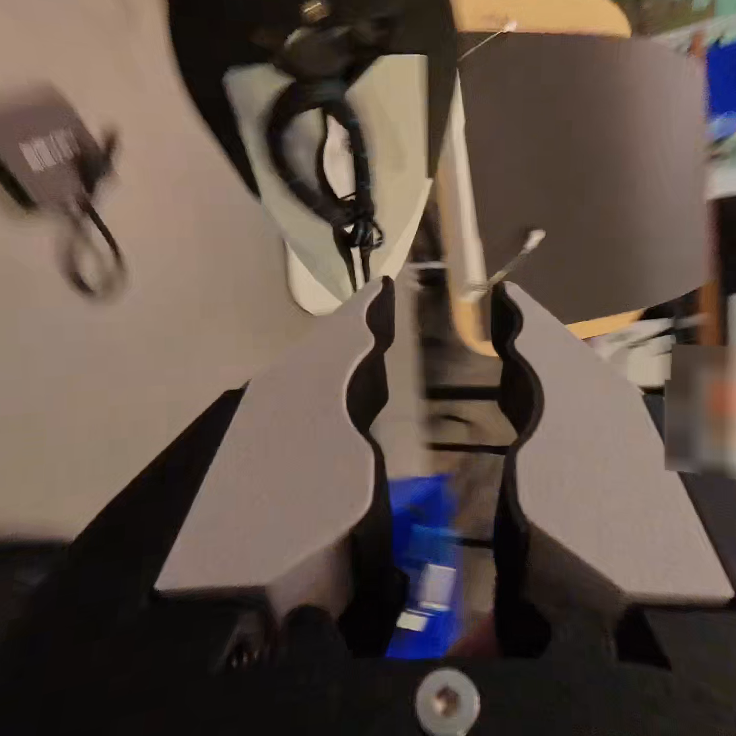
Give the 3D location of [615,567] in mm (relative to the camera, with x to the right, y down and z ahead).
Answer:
(31, 25, 63)

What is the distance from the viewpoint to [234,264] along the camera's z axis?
0.48 meters

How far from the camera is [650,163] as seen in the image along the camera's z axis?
1.796 feet

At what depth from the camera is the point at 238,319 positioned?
481 mm

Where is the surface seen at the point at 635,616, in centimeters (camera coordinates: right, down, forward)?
(3.2, 2.9, 6.0)

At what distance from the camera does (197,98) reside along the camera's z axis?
17.4 centimetres

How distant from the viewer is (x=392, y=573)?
55.8 cm

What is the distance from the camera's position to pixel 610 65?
50.1 cm

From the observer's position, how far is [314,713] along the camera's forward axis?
0.05 metres

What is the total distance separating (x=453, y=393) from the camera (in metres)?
2.28

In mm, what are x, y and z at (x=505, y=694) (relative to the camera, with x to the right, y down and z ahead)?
(14, 31, 51)

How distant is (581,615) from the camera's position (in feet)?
0.20
